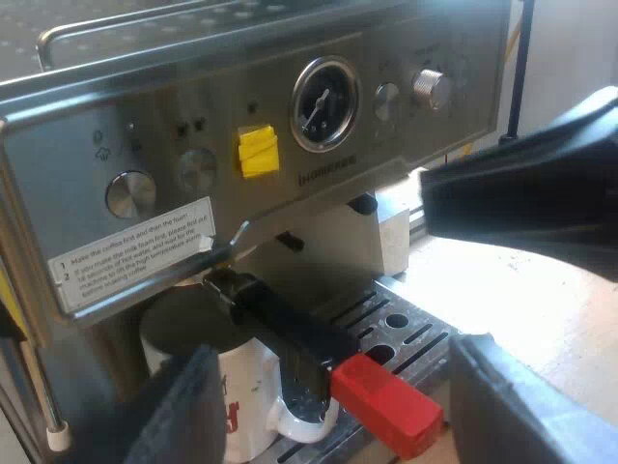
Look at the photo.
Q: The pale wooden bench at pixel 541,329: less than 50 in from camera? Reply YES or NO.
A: YES
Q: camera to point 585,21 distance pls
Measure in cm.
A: 103.6 cm
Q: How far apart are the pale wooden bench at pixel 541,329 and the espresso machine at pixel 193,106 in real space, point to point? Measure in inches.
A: 17.2 in
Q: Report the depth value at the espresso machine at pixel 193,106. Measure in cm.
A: 23.2 cm
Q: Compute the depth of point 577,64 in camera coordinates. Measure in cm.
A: 106.6 cm
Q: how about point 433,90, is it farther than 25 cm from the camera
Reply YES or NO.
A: YES
